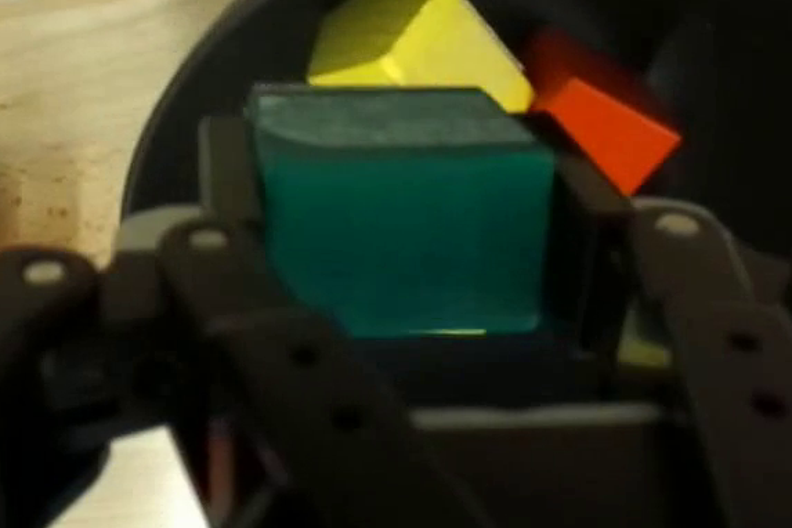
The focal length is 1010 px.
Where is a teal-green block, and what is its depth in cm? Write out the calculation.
Pixel: (401, 242)
Endpoints: (264, 210), (554, 216)
Size in the image = sqrt((554 - 264)^2 + (216 - 210)^2) = 290 px
Real size: about 4.1 cm
Depth = focal length * real size / size in the image = 1010 * 4.1 / 290 = 14.3 cm
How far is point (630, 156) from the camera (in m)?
0.240
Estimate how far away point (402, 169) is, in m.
0.141
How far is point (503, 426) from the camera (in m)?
0.093
